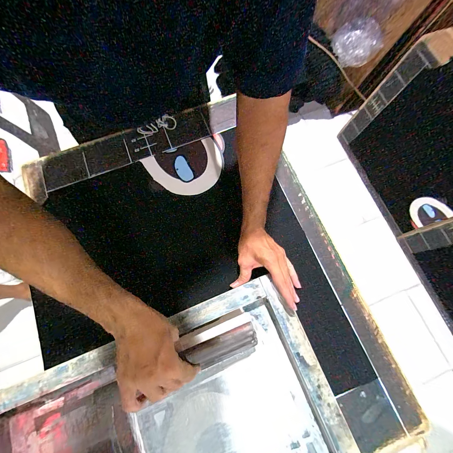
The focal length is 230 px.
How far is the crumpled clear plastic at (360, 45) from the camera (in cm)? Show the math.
Endpoints: (331, 43), (383, 43)
Physical size ≈ 26.5 cm
Apparent size = 383 - 331 = 52 px
Depth = focal length * physical size / apparent size = 230 * 26.5 / 52 = 117.2 cm
